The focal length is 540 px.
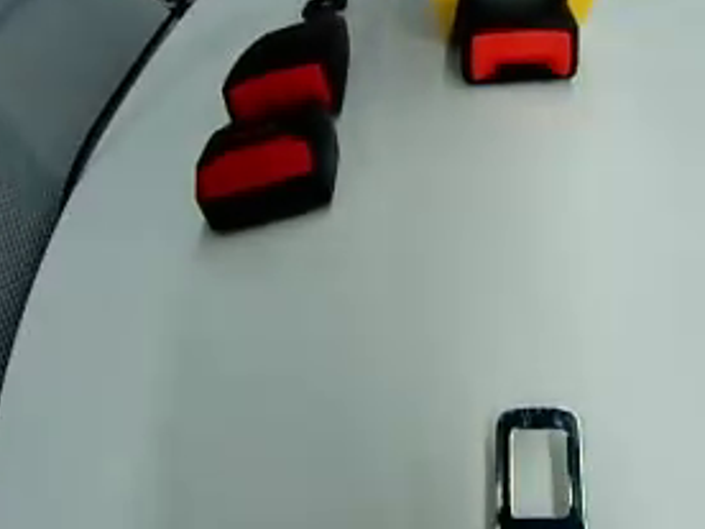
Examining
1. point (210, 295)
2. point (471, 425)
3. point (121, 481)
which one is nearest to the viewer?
point (471, 425)

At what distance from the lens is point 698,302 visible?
0.15 m

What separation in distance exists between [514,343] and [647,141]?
11.1 centimetres

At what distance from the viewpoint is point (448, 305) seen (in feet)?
0.56

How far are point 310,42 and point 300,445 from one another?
17.5 cm

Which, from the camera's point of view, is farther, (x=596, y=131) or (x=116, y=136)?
(x=116, y=136)

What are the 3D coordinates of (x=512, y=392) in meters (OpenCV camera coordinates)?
(0.046, 0.037, 0.148)

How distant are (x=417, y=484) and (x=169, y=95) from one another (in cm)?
27.8

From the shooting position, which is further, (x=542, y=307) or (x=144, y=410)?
(x=144, y=410)

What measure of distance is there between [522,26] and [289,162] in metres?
0.11

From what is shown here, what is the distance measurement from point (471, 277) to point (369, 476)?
72 mm

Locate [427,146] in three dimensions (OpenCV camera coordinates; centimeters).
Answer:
(2.8, -4.9, 22.0)

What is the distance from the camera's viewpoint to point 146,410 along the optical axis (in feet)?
0.60

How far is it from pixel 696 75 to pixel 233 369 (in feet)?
0.80

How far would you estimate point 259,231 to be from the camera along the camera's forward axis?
0.709ft

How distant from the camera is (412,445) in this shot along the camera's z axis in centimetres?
14.7

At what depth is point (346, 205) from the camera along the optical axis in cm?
21.1

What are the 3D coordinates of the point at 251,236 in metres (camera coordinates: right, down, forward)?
(-0.041, -0.012, 0.215)

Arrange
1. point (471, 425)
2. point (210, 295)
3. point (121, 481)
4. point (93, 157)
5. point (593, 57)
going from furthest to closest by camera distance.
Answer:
point (93, 157) → point (593, 57) → point (210, 295) → point (121, 481) → point (471, 425)

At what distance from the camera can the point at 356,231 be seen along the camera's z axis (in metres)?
0.20

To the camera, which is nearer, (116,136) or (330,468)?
(330,468)

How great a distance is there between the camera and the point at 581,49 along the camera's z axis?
245 millimetres

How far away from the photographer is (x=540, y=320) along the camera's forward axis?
15.9cm
